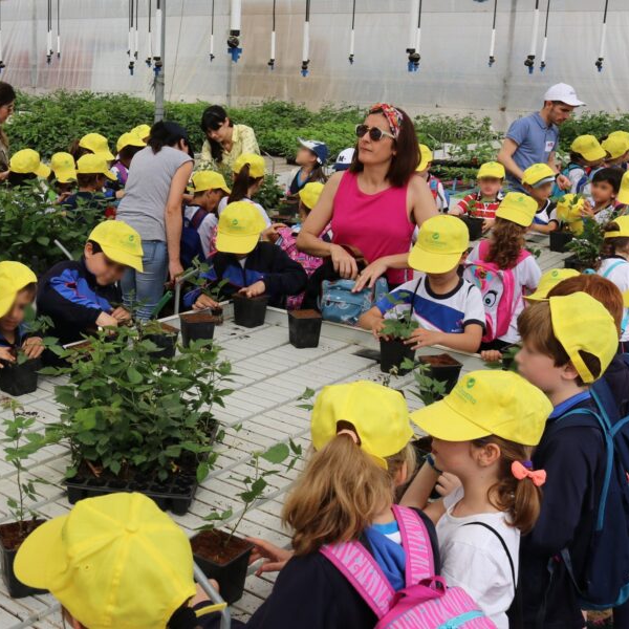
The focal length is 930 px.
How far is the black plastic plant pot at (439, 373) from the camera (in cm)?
378.3
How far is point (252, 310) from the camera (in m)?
4.766
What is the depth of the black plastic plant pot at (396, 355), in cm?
404.7
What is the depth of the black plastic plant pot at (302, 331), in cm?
439.1
